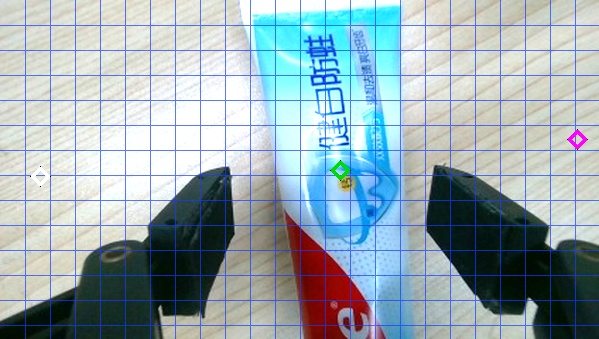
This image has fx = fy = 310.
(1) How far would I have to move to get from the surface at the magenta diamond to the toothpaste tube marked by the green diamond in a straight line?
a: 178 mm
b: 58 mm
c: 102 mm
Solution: c
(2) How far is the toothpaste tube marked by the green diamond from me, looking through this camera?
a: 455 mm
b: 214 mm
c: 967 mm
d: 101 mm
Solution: d
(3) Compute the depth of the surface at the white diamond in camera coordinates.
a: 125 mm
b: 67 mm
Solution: a
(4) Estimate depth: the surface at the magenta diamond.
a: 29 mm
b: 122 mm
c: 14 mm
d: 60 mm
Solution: b
